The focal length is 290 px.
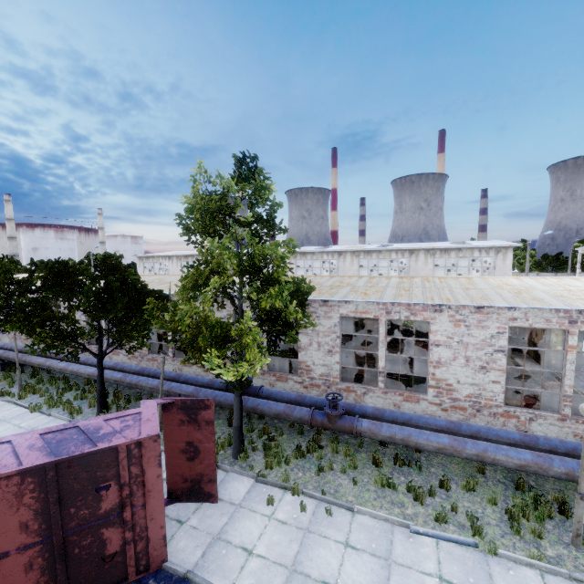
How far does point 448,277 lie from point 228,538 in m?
15.3

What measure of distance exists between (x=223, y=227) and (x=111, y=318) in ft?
22.7

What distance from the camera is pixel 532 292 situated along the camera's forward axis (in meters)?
12.1

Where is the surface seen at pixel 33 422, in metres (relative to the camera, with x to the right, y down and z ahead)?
(-11.14, 5.60, 12.58)

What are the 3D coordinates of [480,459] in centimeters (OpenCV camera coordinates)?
(548, 487, 849)

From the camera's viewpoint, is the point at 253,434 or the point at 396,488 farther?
the point at 253,434

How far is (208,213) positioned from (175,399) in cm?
538

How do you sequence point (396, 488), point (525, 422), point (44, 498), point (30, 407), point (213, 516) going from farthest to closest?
point (30, 407) → point (525, 422) → point (396, 488) → point (213, 516) → point (44, 498)

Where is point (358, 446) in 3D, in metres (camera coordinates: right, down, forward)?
(2.38, 5.57, 10.52)

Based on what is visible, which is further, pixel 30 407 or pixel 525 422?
pixel 30 407

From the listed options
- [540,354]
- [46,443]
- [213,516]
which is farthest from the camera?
[540,354]

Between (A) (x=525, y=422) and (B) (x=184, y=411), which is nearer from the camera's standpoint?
(B) (x=184, y=411)

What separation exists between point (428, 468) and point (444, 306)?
5.76m

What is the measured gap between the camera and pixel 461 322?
1130cm

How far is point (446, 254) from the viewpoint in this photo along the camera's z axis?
3092 centimetres

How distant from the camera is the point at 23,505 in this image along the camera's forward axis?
5.24 meters

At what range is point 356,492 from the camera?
8.53 meters

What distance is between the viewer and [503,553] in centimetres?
657

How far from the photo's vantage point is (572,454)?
8477mm

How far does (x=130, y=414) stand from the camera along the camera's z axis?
6980 mm

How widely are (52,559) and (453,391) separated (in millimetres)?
12603

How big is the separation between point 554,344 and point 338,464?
16389 mm

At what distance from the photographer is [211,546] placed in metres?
6.96
